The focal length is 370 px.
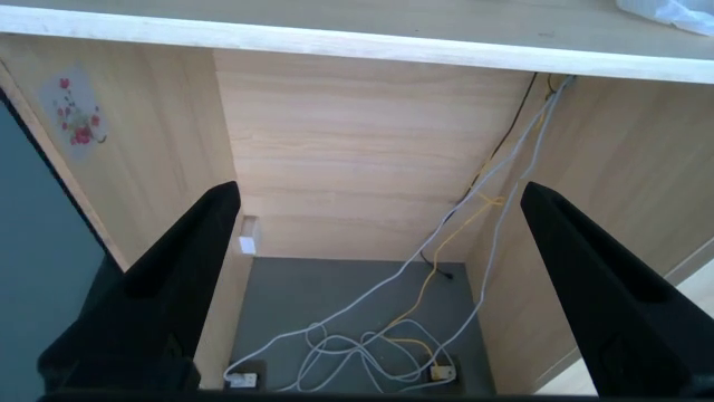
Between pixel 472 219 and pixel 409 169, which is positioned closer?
pixel 409 169

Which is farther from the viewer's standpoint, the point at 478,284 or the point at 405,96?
the point at 478,284

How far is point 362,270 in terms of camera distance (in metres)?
1.278

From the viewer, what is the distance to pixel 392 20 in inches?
10.72

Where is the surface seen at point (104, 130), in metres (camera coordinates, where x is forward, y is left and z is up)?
(0.413, 0.285, 0.090)

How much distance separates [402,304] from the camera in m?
1.212

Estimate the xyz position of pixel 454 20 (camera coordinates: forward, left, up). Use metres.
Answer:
(0.291, -0.072, 0.148)

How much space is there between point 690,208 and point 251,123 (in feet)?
2.723

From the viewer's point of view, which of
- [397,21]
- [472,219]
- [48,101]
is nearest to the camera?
[397,21]

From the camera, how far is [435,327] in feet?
3.847

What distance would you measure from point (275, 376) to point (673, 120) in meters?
1.049

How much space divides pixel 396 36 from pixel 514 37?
9.4 centimetres

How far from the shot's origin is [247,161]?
969 mm

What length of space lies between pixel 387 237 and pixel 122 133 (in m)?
0.873

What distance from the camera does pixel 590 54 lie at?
0.872 ft

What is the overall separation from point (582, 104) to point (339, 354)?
2.899 ft

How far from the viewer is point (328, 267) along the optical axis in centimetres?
127.5

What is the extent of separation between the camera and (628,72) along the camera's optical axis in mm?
275

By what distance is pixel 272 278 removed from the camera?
4.036 ft

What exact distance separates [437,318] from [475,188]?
43.2 centimetres

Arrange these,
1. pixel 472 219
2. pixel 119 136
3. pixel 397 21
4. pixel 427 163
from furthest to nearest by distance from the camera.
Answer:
pixel 472 219, pixel 427 163, pixel 119 136, pixel 397 21

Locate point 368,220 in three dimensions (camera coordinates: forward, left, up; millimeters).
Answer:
(1159, -22, -30)

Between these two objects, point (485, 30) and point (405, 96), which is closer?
point (485, 30)
